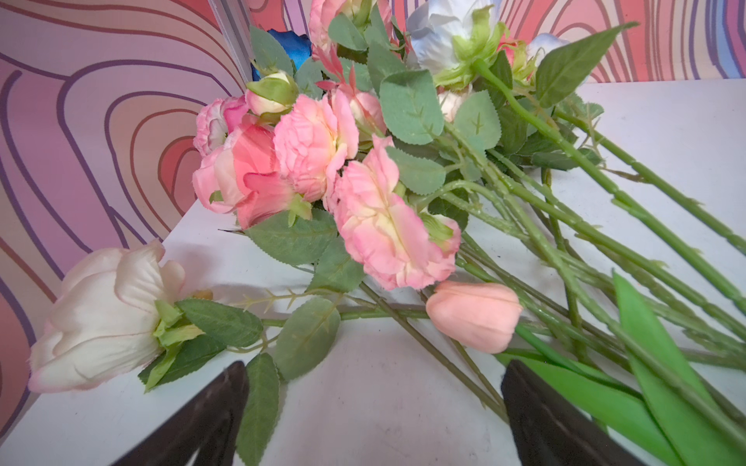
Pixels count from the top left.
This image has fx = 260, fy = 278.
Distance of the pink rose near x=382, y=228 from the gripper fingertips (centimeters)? 5.6 cm from the fingertips.
